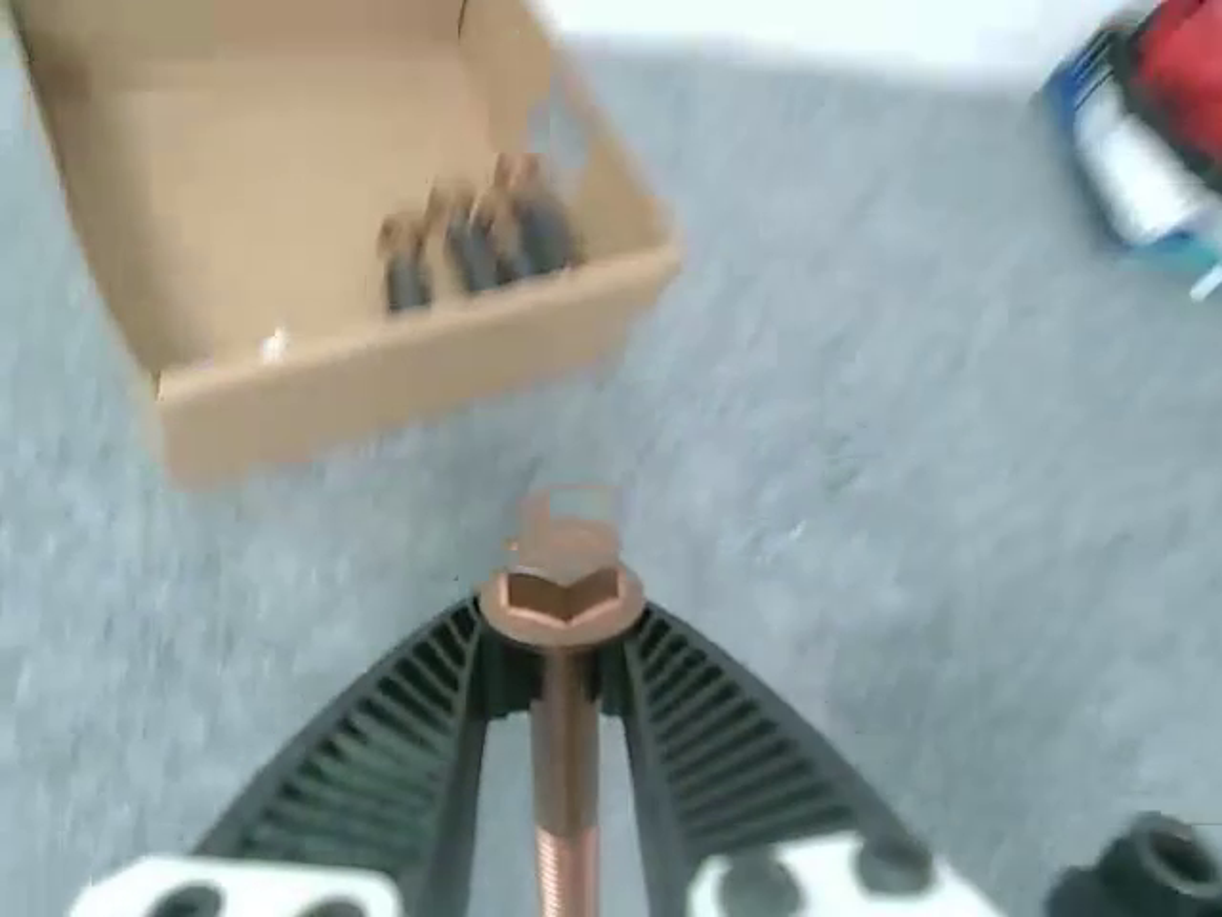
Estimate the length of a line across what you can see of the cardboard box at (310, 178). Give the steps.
Actual span ≈ 20.4 cm
Endpoints: (87, 251), (583, 91)
Span in pixels = sqrt((583 - 87)^2 + (251 - 91)^2) = 521 px
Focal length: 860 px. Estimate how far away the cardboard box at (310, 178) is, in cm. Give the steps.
Distance = focal length * actual span / span in pixels = 860 * 20.4 / 521 = 33.7 cm
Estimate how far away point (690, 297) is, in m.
0.400
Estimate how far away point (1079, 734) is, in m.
0.376
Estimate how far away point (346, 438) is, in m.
0.318
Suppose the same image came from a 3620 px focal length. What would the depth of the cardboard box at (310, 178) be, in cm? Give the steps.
Distance = focal length * actual span / span in pixels = 3620 * 20.4 / 521 = 141.7 cm
